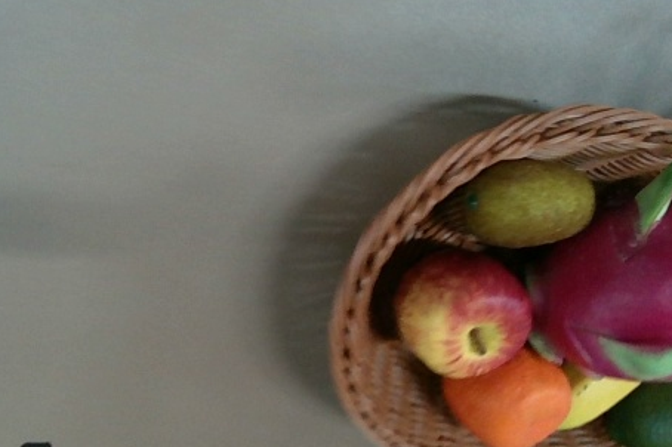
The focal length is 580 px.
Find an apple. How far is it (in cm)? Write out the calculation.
Position in the image: (464, 308)
Endpoints: (412, 266), (509, 357)
Size in the image = sqrt((509 - 412)^2 + (357 - 266)^2) = 133 px
True size: about 7.3 cm
Depth = focal length * true size / size in the image = 580 * 7.3 / 133 = 31.8 cm
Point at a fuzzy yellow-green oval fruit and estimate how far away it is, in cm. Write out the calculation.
Position in the image: (526, 202)
Endpoints: (465, 204), (594, 204)
Size in the image = 594 - 465 = 129 px
True size: about 6.4 cm
Depth = focal length * true size / size in the image = 580 * 6.4 / 129 = 28.8 cm
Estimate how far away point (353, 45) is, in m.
0.31
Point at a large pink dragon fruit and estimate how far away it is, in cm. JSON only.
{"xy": [631, 293], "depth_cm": 28.0}
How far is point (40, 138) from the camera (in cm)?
32.0
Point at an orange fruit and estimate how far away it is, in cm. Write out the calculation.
Position in the image: (515, 404)
Endpoints: (461, 422), (569, 382)
Size in the image = sqrt((569 - 461)^2 + (422 - 382)^2) = 115 px
True size: about 6.8 cm
Depth = focal length * true size / size in the image = 580 * 6.8 / 115 = 34.3 cm
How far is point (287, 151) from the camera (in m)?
0.34
